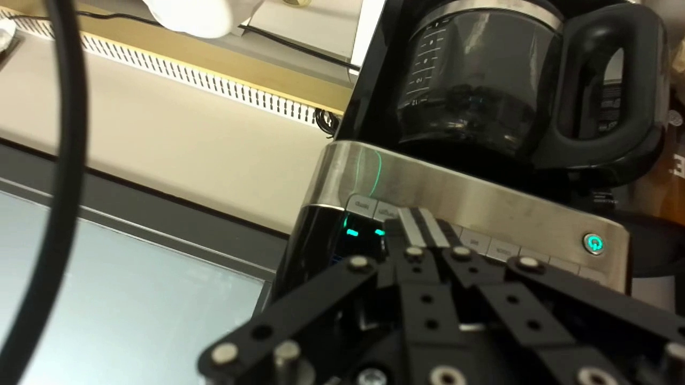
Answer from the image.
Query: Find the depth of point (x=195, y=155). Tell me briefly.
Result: Approximately 67.7 centimeters.
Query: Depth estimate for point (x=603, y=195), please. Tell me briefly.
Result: It's roughly 37.9 centimeters from the lens.
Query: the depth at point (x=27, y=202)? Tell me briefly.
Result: Depth: 64.0 centimeters.
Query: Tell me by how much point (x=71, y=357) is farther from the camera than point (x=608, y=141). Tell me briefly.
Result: Close to 36.4 centimeters.
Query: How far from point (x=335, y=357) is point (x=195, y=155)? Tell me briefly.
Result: approx 62.9 centimeters
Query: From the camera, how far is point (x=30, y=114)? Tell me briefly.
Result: 67.1 centimeters from the camera.
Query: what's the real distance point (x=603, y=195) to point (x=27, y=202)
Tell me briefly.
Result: ~80.8 centimeters
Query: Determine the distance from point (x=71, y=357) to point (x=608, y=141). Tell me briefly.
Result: Just about 73.2 centimeters.
